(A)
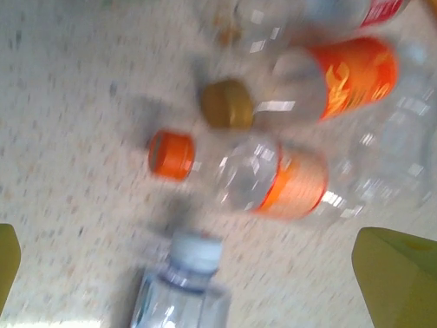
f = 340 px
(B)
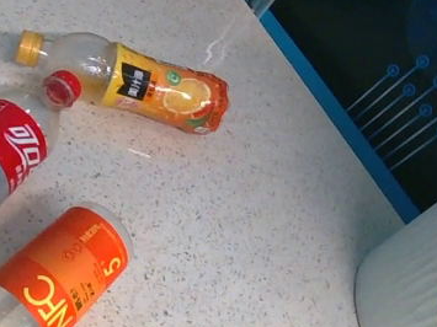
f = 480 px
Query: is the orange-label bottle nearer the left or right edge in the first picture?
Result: Right
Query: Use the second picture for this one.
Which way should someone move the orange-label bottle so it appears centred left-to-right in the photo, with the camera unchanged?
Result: Right
